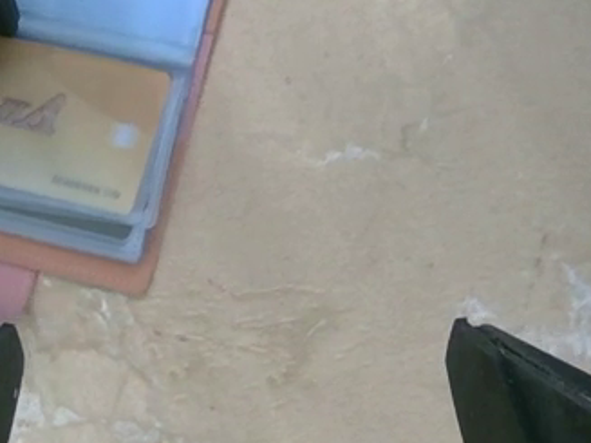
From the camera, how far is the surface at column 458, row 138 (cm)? about 29.0 centimeters
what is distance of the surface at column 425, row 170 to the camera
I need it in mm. about 288 millimeters
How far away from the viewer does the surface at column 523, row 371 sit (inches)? about 4.6 inches
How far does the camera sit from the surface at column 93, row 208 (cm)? about 26.6 centimeters
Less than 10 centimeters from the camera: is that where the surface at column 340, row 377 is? no
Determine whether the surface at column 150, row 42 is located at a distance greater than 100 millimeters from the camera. yes
